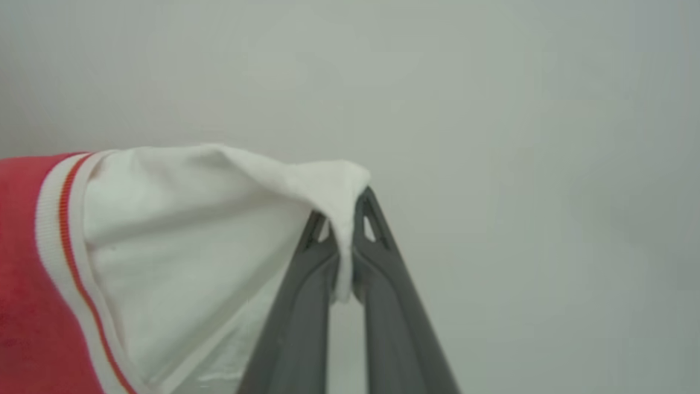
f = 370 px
Relative to the camera, the spot at (295, 3) sits at a depth of 232 mm.
Relative to the camera, the spot at (144, 72) sits at a depth of 248 mm.
Relative to the camera, the spot at (258, 59) sits at a depth of 245 mm.
